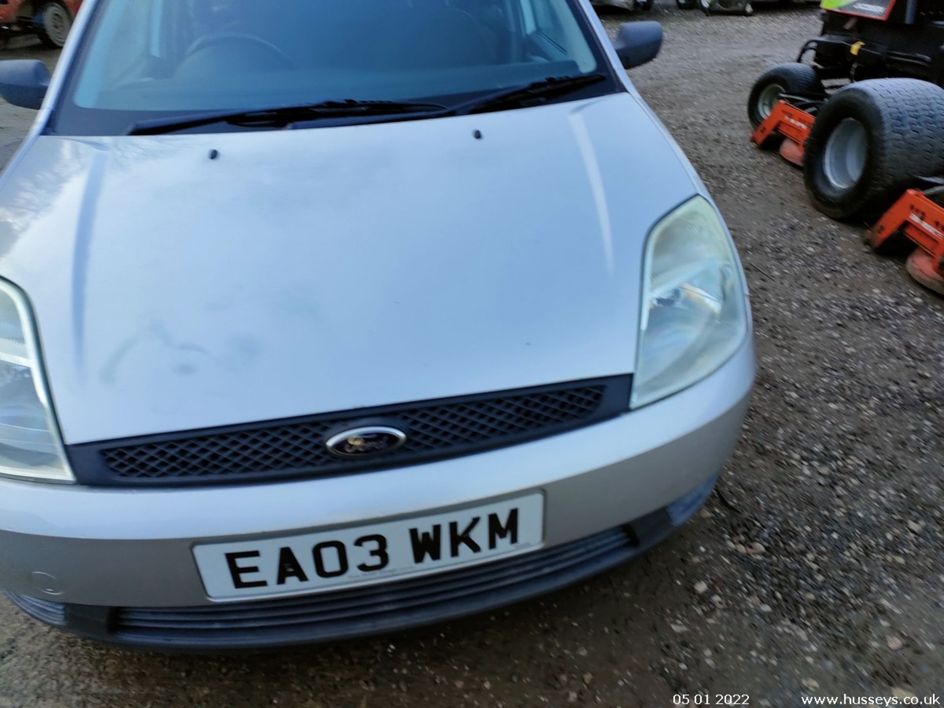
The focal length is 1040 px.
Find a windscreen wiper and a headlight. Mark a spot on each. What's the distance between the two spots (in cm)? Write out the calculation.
Windscreen wiper: at (290, 116), depth ≈ 210.2 cm
Headlight: at (688, 302), depth ≈ 181.2 cm
Gap in the image plane ≈ 84.0 cm
Depth gap = 210.2 − 181.2 = 29.0 cm
Straight-line distance = √(gap in the image plane² + depth gap²) = √(84.0² + 29.0²) = 88.9 cm
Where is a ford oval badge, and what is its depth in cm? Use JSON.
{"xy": [366, 442], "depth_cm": 158.0}
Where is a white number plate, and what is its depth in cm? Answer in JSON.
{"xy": [372, 550], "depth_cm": 161.2}
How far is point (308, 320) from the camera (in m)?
1.68
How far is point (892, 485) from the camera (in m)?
2.31
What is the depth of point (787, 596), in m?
2.03
